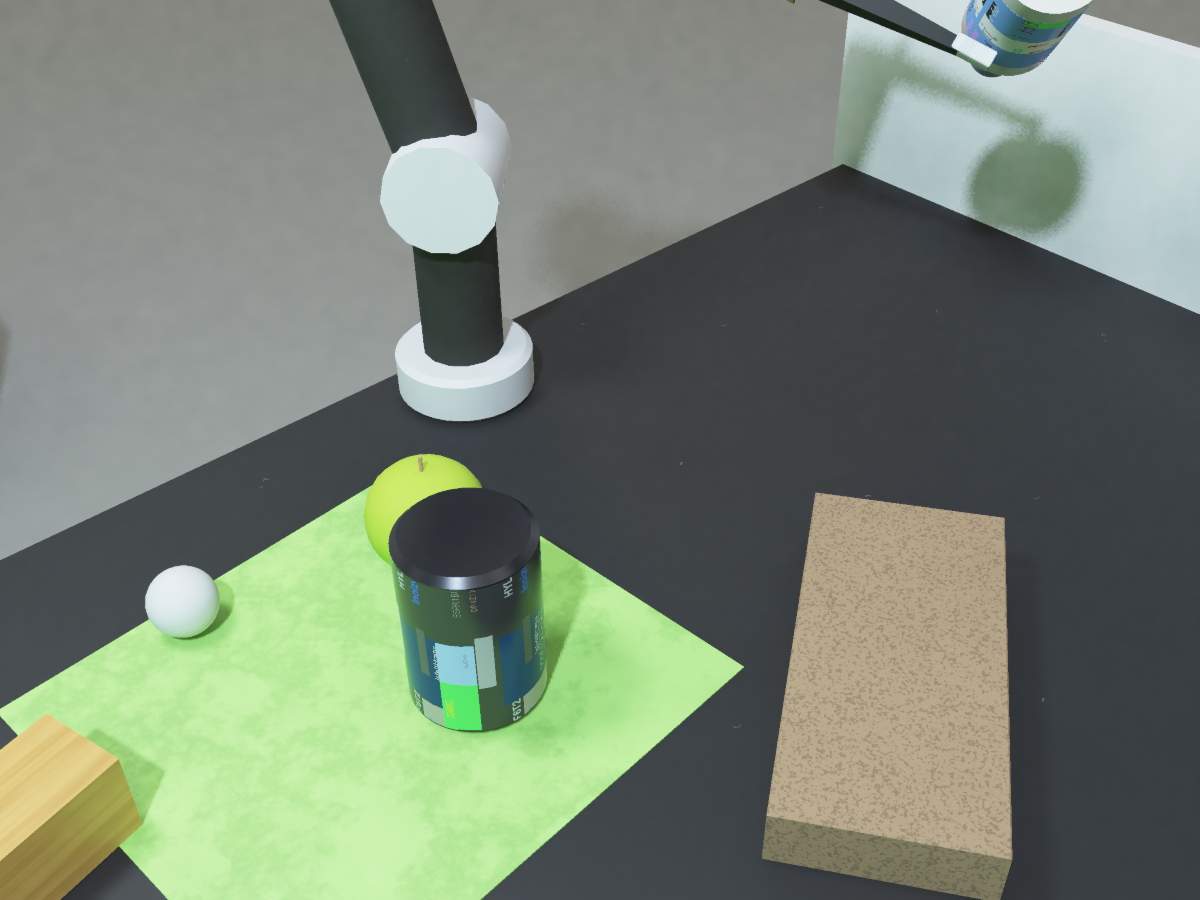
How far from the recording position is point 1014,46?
0.73m

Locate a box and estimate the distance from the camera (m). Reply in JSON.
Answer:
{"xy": [897, 702], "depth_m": 0.653}

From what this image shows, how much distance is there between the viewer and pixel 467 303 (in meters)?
0.86

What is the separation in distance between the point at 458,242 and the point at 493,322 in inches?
3.15

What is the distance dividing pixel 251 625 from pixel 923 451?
439mm

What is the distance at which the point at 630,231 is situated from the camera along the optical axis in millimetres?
2413

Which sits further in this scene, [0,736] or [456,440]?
[456,440]

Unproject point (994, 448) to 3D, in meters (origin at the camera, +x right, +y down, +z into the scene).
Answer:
(0.260, -0.001, 0.868)

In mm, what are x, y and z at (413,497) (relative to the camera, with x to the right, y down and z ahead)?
(-104, 27, 736)

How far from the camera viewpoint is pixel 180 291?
226.3cm

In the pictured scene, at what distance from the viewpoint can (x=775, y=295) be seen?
40.19 inches

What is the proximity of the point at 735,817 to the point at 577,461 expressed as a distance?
0.952ft

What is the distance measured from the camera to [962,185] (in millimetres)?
1108

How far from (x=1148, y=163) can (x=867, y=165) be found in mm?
267

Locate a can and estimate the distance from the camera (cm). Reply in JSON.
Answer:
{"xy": [470, 607], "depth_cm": 62.3}

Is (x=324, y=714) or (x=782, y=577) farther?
(x=782, y=577)

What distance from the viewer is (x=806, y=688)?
66.0 cm

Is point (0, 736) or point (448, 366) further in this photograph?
point (448, 366)

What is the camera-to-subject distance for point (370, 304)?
222.4cm
